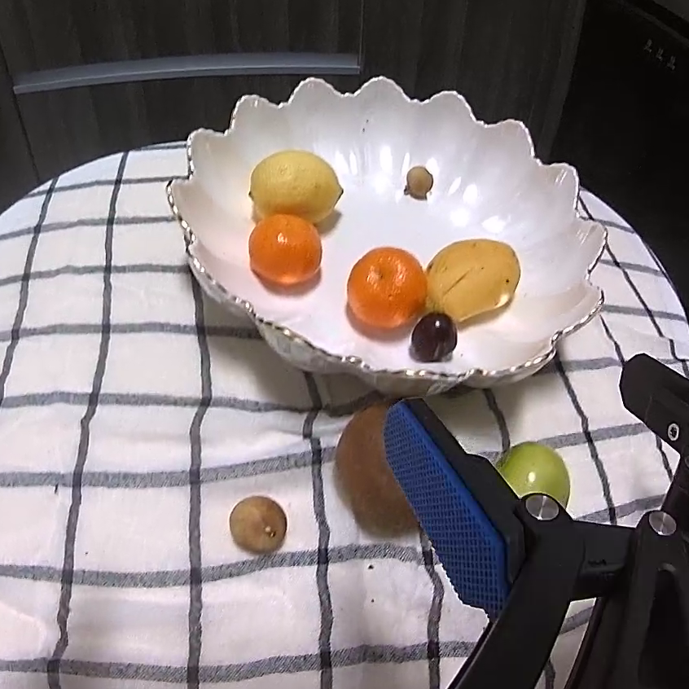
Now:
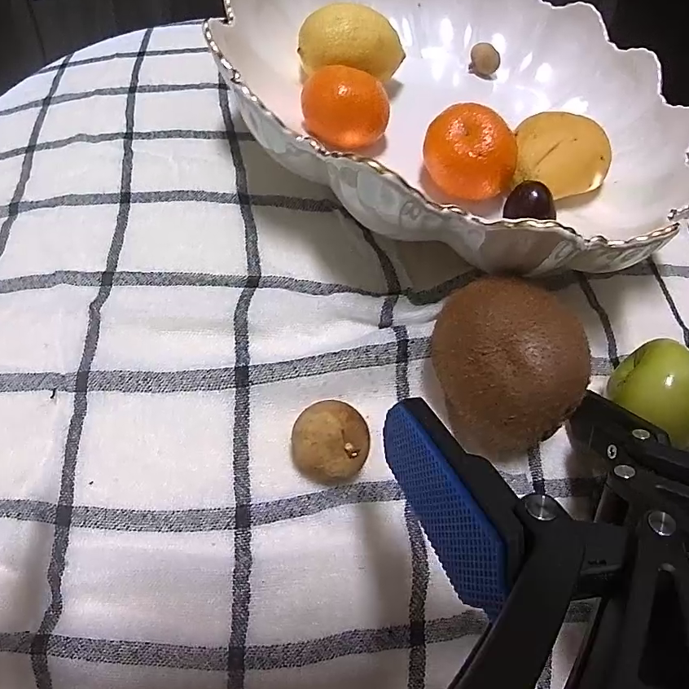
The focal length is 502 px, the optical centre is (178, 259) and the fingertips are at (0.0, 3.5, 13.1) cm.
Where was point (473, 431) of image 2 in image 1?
[362, 519]
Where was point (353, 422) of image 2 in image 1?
[272, 511]
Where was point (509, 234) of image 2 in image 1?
[390, 379]
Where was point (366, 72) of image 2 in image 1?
[303, 219]
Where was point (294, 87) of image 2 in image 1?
[245, 226]
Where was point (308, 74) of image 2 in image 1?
[258, 216]
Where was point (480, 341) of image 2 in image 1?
[365, 457]
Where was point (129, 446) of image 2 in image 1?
[113, 527]
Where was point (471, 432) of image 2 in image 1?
[361, 519]
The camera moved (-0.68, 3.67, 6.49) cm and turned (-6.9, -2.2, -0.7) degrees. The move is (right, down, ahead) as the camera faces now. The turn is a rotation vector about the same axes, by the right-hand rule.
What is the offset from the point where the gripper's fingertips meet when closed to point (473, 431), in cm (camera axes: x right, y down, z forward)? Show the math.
Same point in image 1: (362, 519)
Lens distortion: too large to triangulate
Depth by eye ≈ 13.9 cm
Right of the camera ≈ 9.8 cm
Down from the camera ≈ 5.7 cm
Offset = (right, down, depth) - fingertips = (9.8, 5.7, 13.9) - (0.0, 3.5, 13.1) = (9.8, 2.2, 0.8) cm
Would the fingertips close on that exact spot? no
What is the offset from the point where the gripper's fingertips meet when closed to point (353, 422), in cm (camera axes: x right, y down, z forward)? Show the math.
Same point in image 1: (272, 511)
Lens distortion: noticeable, but triangulation still works here
Without the rotation = (272, 511) rotated by (6.9, 2.2, 0.7) degrees = (284, 442)
Shift in x = 284 - 353 = -69 px
Pixels from centre = 284 - 178 = 106 px
Depth = (focal length * move right - pixels from centre * move ahead) / shift = (502 * (-0.68) - 106 * 6.49) / (-69) = (-341.36 - 687.94) / (-69) = -1029.3 / (-69) = 14.9 cm
Right of the camera ≈ 5.6 cm
Down from the camera ≈ 5.3 cm
Offset = (right, down, depth) - fingertips = (5.6, 5.3, 14.9) - (0.0, 3.5, 13.1) = (5.6, 1.8, 1.8) cm
Would the fingertips close on that exact spot? no
